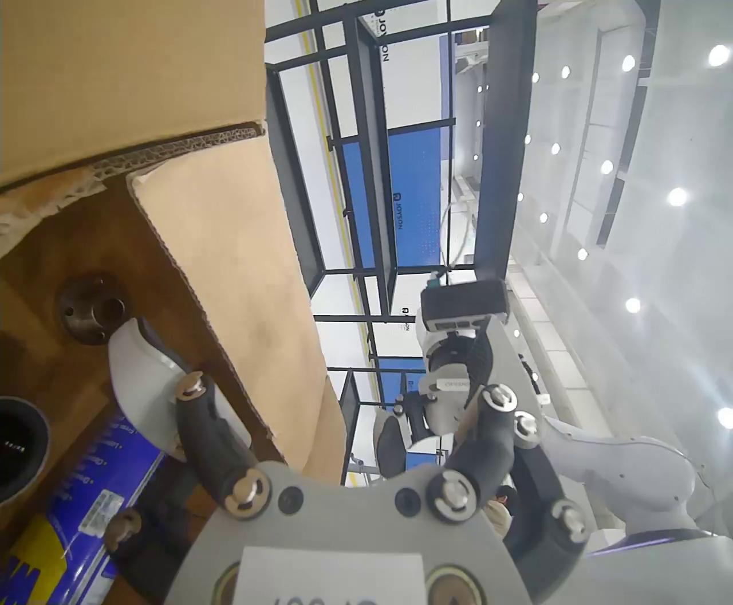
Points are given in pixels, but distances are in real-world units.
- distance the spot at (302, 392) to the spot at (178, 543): 15.2cm
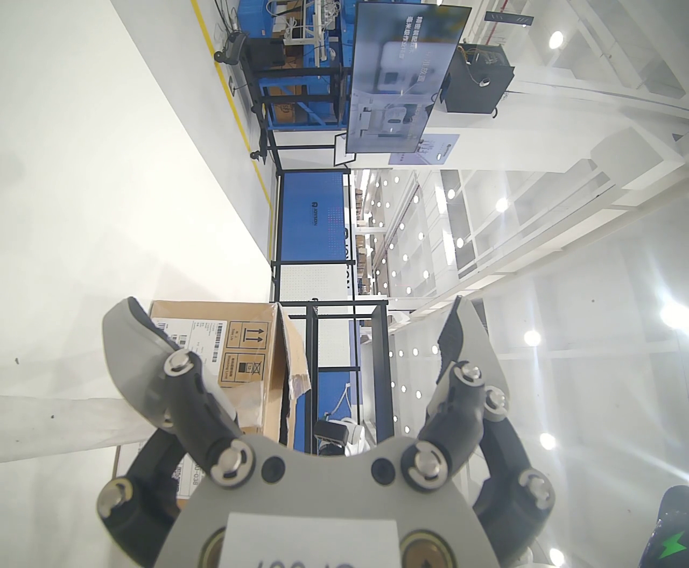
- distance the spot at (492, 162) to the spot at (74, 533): 492.8cm
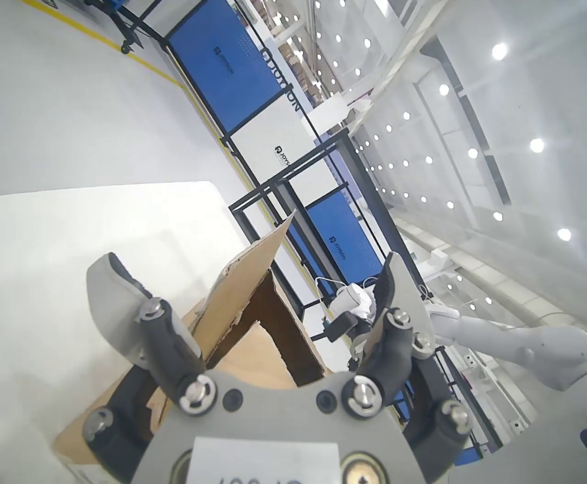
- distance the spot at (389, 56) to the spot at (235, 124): 326.5cm
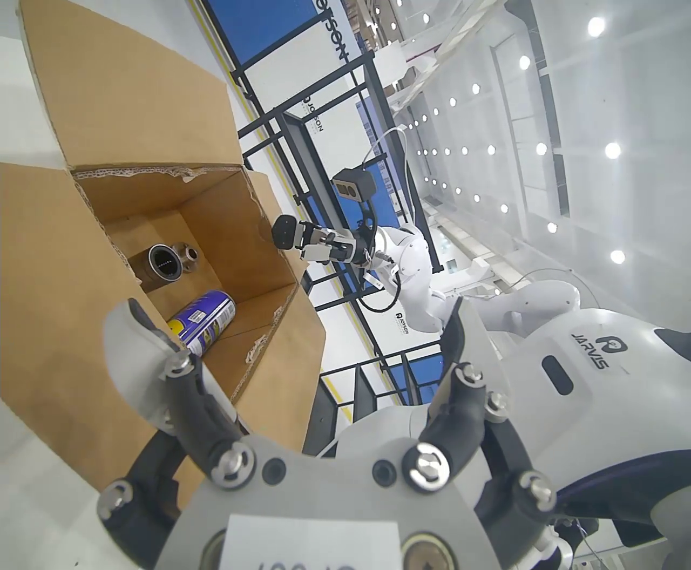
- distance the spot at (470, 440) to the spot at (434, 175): 674.8cm
